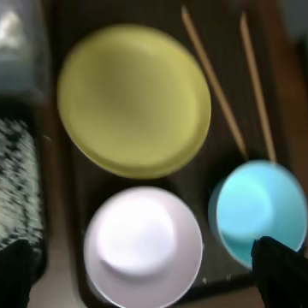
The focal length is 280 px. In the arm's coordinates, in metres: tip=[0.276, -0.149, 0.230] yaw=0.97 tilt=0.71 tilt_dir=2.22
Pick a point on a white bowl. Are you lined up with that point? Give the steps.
White bowl: at (141, 244)
Spot straight below the gripper: (88, 225)
Error right in the picture ~ 0.060 m
Error up in the picture ~ -0.021 m
Picture right, in the arm's axes = (cos(yaw), sin(yaw)) = (cos(0.97), sin(0.97)) = (0.565, 0.825)
Picture up, in the arm's axes = (-sin(yaw), cos(yaw)) = (-0.825, 0.565)
Move = error right * picture right + error up * picture up = 0.060 * (0.565, 0.825) + (-0.021) * (-0.825, 0.565) = (0.051, 0.038) m
New position = tip + move = (0.276, -0.149) + (0.051, 0.038) = (0.327, -0.111) m
Length of the move = sqrt(0.051**2 + 0.038**2) = 0.064 m
Lined up (within 0.02 m)? 0.064 >= 0.02, so no
